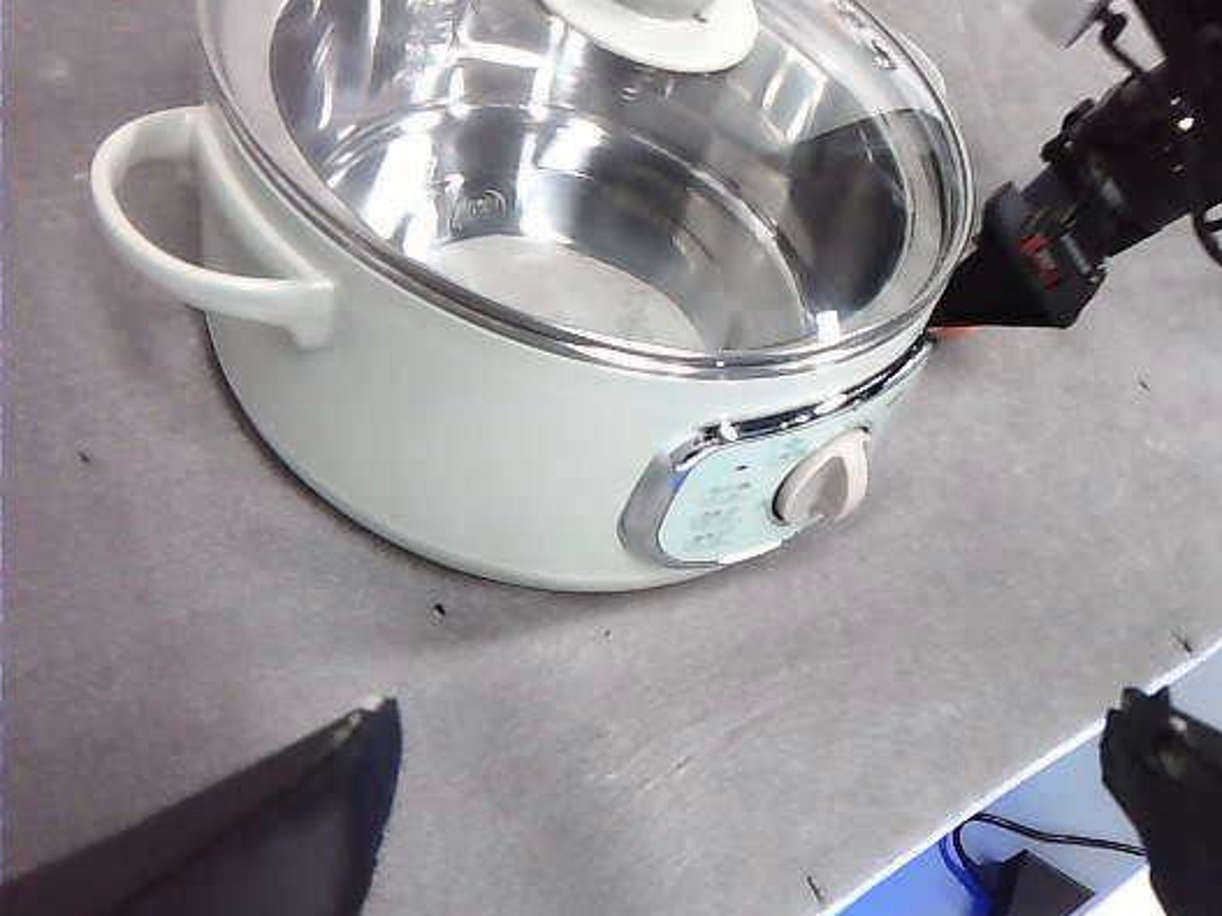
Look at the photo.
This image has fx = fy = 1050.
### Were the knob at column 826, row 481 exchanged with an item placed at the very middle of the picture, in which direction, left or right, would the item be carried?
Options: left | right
right

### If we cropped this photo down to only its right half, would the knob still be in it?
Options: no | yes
yes

